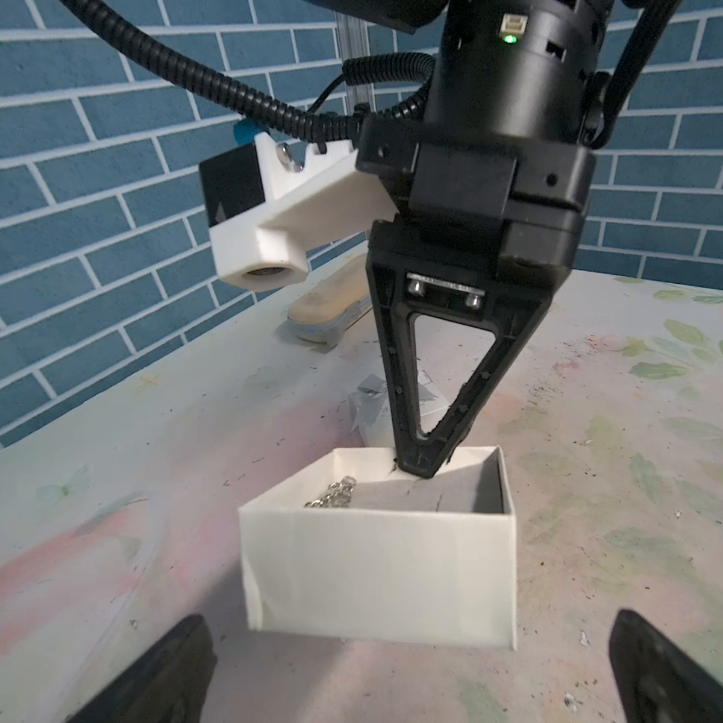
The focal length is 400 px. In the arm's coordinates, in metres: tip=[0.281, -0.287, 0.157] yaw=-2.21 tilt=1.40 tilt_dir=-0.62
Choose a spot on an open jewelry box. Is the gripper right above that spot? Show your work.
Open jewelry box: pixel (381, 562)
Going straight down, the gripper lands at: (409, 617)
Error right in the picture ≈ -0.006 m
Error up in the picture ≈ 0.006 m
Picture right, in the arm's axes = (cos(yaw), sin(yaw)) = (cos(-2.21), sin(-2.21)) = (-0.597, -0.803)
Picture up, in the arm's axes = (-sin(yaw), cos(yaw)) = (0.803, -0.597)
Move = error right × picture right + error up × picture up = -0.006 × (-0.597, -0.803) + 0.006 × (0.803, -0.597) = (0.008, 0.001) m
New position = tip + move = (0.281, -0.287) + (0.008, 0.001) = (0.289, -0.286) m
Length of the move = √(0.008² + 0.001²) = 0.008 m
Lined up (within 0.02 m)? 0.008 < 0.02, so yes
